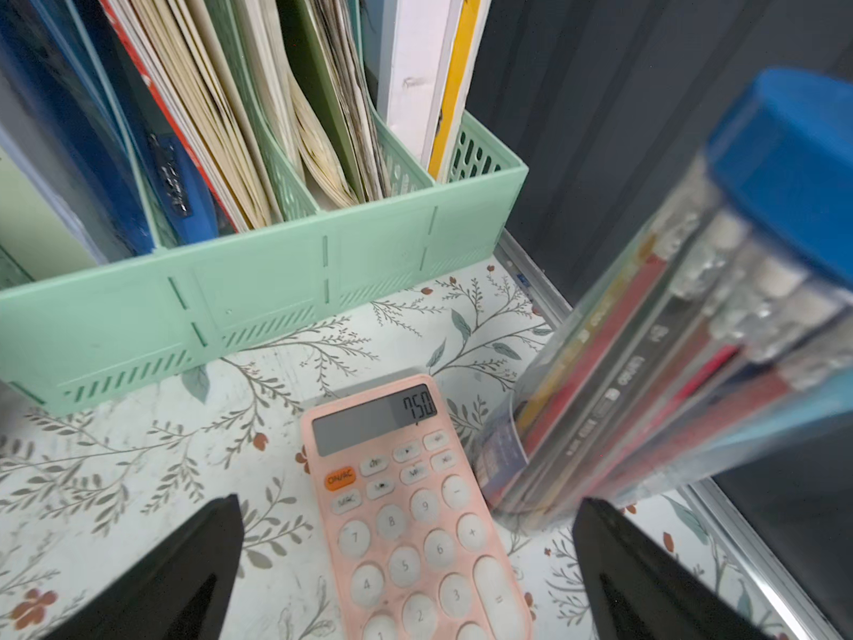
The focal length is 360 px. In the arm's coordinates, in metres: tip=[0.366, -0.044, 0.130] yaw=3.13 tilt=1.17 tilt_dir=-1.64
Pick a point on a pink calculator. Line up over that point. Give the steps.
Pink calculator: pixel (403, 499)
Spot straight below the gripper: (381, 579)
Gap right in the image ~ 0.010 m
Gap up in the image ~ 0.035 m
Image right, in the arm's axes = (cos(yaw), sin(yaw)) = (cos(3.13), sin(3.13)) = (-1.000, 0.012)
Image up, in the arm's axes = (-sin(yaw), cos(yaw)) = (-0.012, -1.000)
Move = gap right * image right + gap up * image up = 0.010 * (-1.000, 0.012) + 0.035 * (-0.012, -1.000) = (-0.010, -0.035) m
Goal = tip + move = (0.366, -0.044) + (-0.010, -0.035) = (0.356, -0.079) m
Distance to move = sqrt((-0.010)**2 + (-0.035)**2) = 0.036 m
Lined up before the move (within 0.02 m)? 0.036 >= 0.02, so no
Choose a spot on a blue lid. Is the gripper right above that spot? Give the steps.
Blue lid: pixel (823, 182)
Spot straight below the gripper: (381, 579)
Gap right in the image ~ 0.060 m
Gap up in the image ~ 0.036 m
Image right, in the arm's axes = (cos(yaw), sin(yaw)) = (cos(3.13), sin(3.13)) = (-1.000, 0.012)
Image up, in the arm's axes = (-sin(yaw), cos(yaw)) = (-0.012, -1.000)
Move = gap right * image right + gap up * image up = 0.060 * (-1.000, 0.012) + 0.036 * (-0.012, -1.000) = (-0.060, -0.035) m
Goal = tip + move = (0.366, -0.044) + (-0.060, -0.035) = (0.306, -0.079) m
Distance to move = sqrt((-0.060)**2 + (-0.035)**2) = 0.069 m
Lined up (within 0.02 m)? 0.069 >= 0.02, so no
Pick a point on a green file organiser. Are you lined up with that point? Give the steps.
Green file organiser: pixel (226, 310)
Spot straight below the gripper: (381, 579)
Gap right in the image ~ -0.105 m
Gap up in the image ~ 0.118 m
Image right, in the arm's axes = (cos(yaw), sin(yaw)) = (cos(3.13), sin(3.13)) = (-1.000, 0.012)
Image up, in the arm's axes = (-sin(yaw), cos(yaw)) = (-0.012, -1.000)
Move = gap right * image right + gap up * image up = -0.105 * (-1.000, 0.012) + 0.118 * (-0.012, -1.000) = (0.104, -0.119) m
Goal = tip + move = (0.366, -0.044) + (0.104, -0.119) = (0.470, -0.163) m
Distance to move = sqrt(0.104**2 + (-0.119)**2) = 0.158 m
Lined up (within 0.02 m)? 0.158 >= 0.02, so no
